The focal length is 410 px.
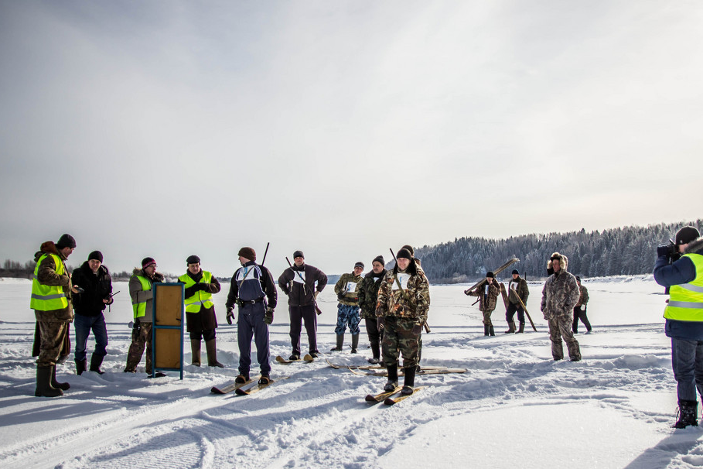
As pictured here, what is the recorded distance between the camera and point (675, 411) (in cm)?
380

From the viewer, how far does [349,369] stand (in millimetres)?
6939

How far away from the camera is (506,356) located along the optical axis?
7621 millimetres

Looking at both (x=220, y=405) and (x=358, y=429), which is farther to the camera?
(x=220, y=405)

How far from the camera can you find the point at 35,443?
159 inches

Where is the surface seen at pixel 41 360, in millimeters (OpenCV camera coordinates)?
(-3952, 1628, 5766)

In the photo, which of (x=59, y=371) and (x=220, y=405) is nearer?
(x=220, y=405)

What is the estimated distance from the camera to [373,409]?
4.70 m

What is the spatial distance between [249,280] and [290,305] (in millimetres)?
2444

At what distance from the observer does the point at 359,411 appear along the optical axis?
182 inches

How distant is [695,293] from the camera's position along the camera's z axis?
3.42 m

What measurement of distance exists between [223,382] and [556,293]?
5621 mm

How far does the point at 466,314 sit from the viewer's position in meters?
18.1

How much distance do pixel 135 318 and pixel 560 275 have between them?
7314 mm

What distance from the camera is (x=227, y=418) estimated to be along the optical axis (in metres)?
4.57

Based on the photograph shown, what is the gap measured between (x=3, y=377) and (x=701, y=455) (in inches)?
346

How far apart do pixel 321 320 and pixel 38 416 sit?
11.6 m

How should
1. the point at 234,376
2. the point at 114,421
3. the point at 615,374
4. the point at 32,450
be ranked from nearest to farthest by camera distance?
the point at 32,450, the point at 114,421, the point at 615,374, the point at 234,376

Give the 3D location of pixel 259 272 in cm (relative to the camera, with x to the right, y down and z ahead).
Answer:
(-133, 57, 631)

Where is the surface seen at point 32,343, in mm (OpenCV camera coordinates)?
(-7725, 2674, 10967)

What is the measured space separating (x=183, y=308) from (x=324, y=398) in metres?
3.00

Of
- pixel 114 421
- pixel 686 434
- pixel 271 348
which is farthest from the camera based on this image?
pixel 271 348

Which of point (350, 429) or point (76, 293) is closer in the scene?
point (350, 429)
